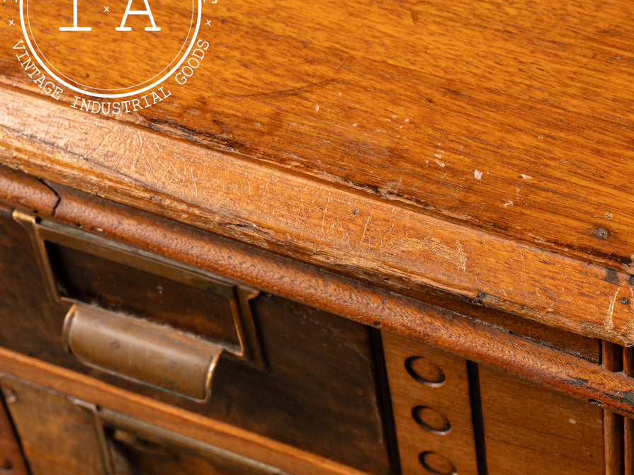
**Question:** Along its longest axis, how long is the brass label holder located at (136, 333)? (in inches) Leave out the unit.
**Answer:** 3.5

